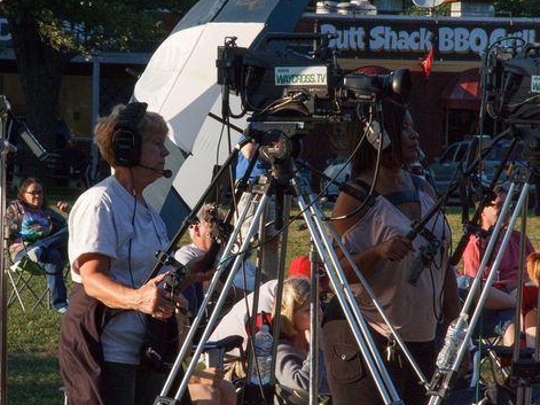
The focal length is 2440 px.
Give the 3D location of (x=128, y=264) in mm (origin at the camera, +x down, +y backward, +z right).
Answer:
(224, -8824, -511)

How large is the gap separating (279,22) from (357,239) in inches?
225

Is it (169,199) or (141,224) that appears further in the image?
(169,199)

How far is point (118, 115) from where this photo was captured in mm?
9040

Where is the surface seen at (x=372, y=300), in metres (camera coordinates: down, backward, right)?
(0.36, -8.92, 0.37)

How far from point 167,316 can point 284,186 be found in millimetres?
730

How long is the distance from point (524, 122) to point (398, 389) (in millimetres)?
1181

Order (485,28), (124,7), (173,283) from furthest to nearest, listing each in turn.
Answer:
(485,28)
(124,7)
(173,283)

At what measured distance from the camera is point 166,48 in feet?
48.6

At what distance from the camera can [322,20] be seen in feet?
210

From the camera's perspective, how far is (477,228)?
8329mm

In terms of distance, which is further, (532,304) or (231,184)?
(532,304)

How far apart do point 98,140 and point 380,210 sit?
3.58ft

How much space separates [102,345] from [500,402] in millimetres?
1483

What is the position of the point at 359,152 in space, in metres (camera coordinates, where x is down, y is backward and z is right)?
(-0.19, -9.21, 0.34)

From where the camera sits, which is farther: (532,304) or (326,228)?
(532,304)

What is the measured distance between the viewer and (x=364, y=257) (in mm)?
8825

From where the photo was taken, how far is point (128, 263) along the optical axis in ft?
29.0

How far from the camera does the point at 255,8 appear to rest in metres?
13.8

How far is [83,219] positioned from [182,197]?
6.30 metres

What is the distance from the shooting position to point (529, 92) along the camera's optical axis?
8422 mm

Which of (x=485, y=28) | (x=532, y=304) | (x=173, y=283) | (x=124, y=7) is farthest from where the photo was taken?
(x=485, y=28)

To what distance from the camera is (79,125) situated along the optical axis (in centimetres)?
7237
